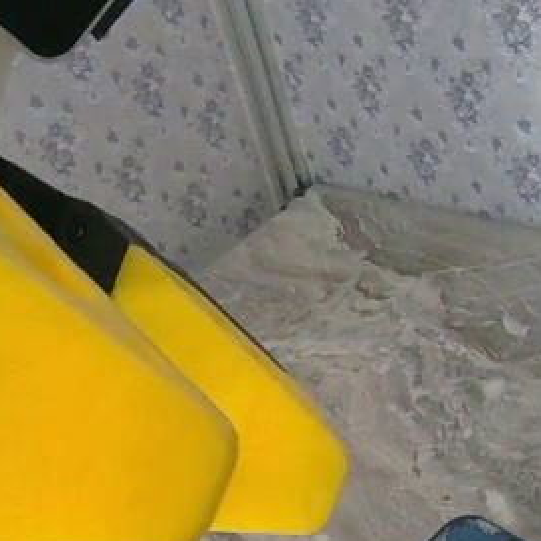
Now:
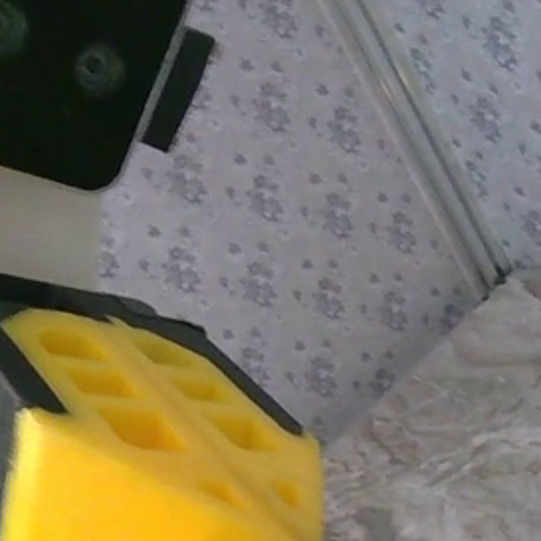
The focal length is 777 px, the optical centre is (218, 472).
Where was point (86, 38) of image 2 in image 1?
moved
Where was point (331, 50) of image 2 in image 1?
out of view
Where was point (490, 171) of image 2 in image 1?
[307, 77]
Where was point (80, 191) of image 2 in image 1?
moved
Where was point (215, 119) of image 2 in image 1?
out of view
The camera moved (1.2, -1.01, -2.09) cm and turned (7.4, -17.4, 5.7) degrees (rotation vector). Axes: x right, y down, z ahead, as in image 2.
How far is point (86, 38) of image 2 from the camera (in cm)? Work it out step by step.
In image 1: it moved, so can't triangulate
Depth ≈ 12.5 cm
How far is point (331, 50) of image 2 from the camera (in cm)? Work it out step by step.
In image 1: out of view, so can't triangulate
Depth ≈ 78.1 cm
